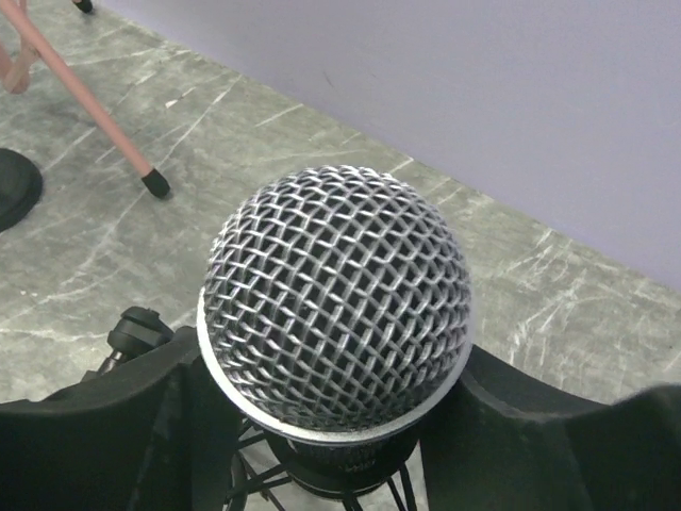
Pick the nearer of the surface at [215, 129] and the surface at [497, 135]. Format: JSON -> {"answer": "surface at [497, 135]"}
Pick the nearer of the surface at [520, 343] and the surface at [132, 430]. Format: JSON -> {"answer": "surface at [132, 430]"}
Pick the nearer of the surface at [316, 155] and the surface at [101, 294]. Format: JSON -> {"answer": "surface at [101, 294]"}
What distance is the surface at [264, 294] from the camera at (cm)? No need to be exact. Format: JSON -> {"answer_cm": 8}
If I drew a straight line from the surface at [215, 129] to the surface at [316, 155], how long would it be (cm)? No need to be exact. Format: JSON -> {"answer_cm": 12}
